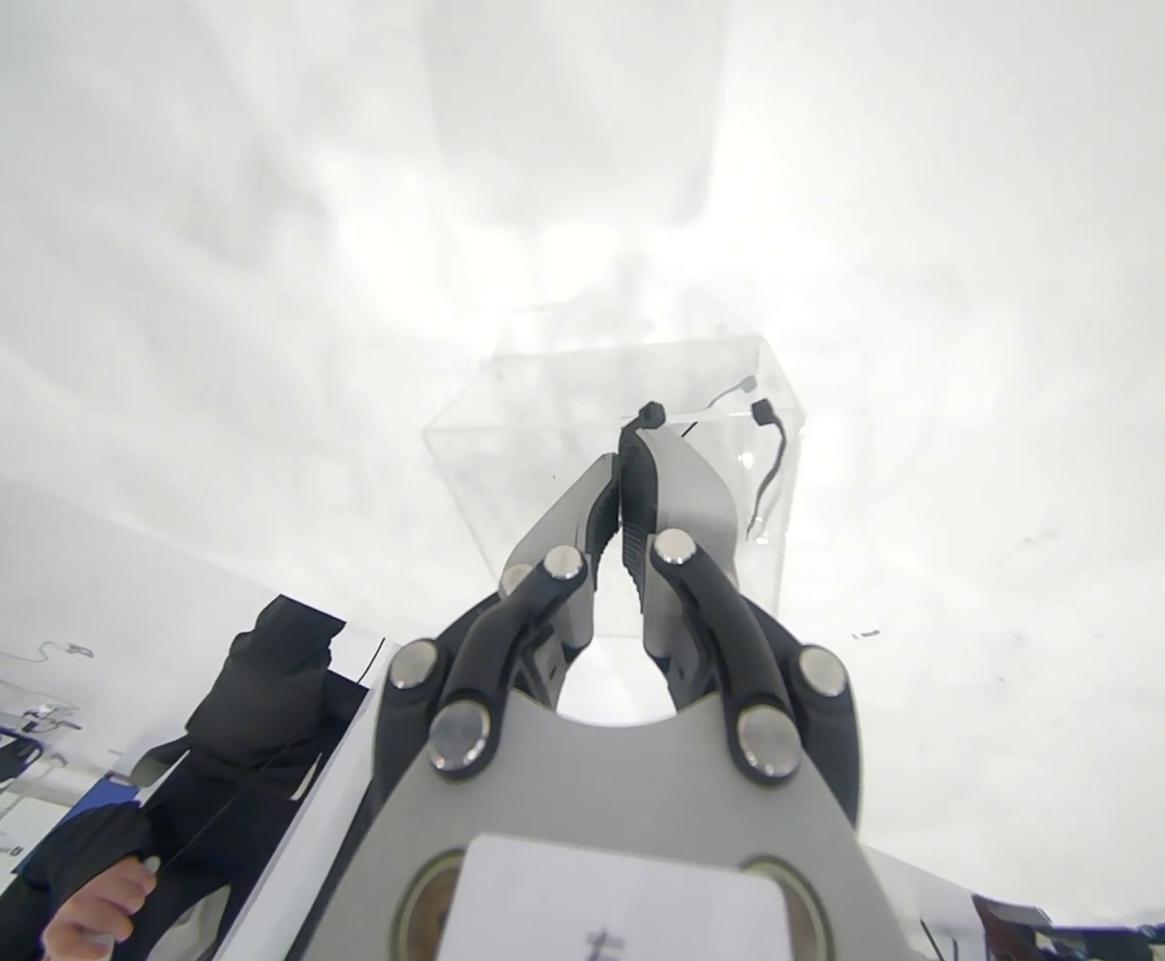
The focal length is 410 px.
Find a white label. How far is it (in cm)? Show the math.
Location: (528, 899)
Opposite edges: (455, 897), (783, 897)
Apparent size = 783 - 455 = 328 px
True size ≈ 3.6 cm
Distance = focal length × true size / apparent size = 410 × 3.6 / 328 = 4.5 cm
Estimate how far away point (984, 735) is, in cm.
23.5
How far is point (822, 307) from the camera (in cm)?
11.6
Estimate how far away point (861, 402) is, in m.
0.131
